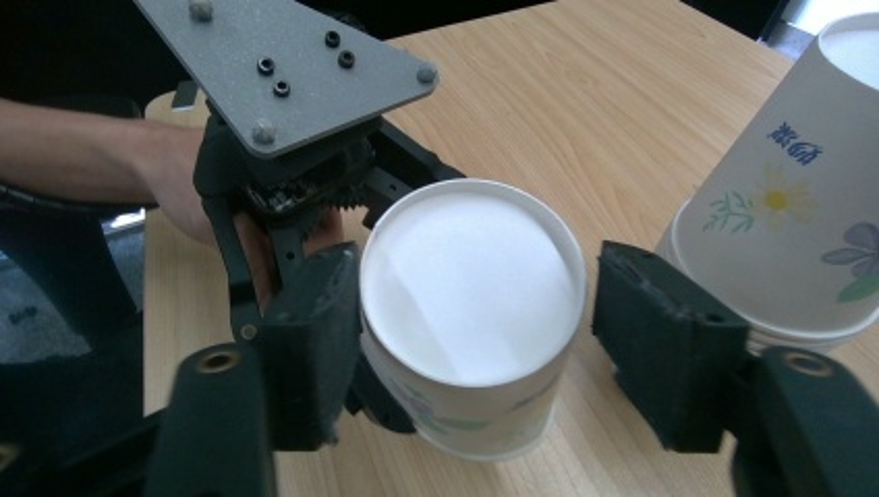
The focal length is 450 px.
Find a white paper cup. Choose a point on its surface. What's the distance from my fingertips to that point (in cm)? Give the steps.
Where the fingertips would meet: at (474, 274), depth ~ 11.2 cm
White paper cup: at (473, 268), depth ~ 9.4 cm
Forward = object depth - fingertip depth = 9.4 - 11.2 = -1.8 cm
Right of the fingertips ~ -0.2 cm
Down from the fingertips ~ -0.2 cm
Straight-line distance = sqrt(forward**2 + right**2 + down**2) = sqrt((-1.8)**2 + (-0.2)**2 + (-0.2)**2) = 1.8 cm
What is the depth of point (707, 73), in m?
0.431
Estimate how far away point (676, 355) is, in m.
0.070
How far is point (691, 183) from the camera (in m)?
0.337
